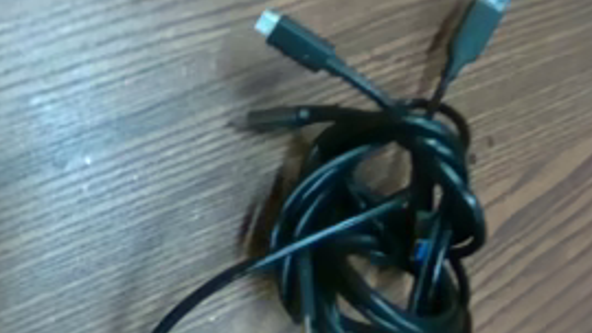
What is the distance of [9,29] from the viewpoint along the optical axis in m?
0.257

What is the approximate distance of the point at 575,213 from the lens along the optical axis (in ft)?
1.196

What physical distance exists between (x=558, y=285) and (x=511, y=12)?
129 mm

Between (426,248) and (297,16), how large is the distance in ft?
0.360

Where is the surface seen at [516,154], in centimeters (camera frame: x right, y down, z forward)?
(9.9, -0.5, 35.2)

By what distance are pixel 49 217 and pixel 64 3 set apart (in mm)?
84

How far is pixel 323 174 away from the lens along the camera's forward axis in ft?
0.879

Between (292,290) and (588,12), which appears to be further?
(588,12)

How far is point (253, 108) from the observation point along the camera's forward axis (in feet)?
0.977

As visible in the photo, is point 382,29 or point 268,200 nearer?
point 268,200

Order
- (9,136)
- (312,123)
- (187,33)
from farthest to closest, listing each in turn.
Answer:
1. (312,123)
2. (187,33)
3. (9,136)

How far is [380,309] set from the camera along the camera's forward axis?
249 mm

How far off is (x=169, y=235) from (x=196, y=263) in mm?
16

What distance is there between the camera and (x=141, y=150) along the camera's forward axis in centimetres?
27.6

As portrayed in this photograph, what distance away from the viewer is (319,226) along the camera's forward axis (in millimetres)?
274

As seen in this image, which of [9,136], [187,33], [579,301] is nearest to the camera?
[9,136]

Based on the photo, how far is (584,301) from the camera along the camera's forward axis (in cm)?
36.4

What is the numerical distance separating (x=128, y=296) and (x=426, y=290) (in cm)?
11.5

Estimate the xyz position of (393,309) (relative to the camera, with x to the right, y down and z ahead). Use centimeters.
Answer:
(3.1, 4.8, 24.8)

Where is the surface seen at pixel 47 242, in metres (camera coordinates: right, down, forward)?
(-0.094, 0.029, 0.259)

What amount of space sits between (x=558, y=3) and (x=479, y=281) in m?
0.139

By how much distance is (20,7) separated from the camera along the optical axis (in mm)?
259

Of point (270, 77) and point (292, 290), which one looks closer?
point (292, 290)
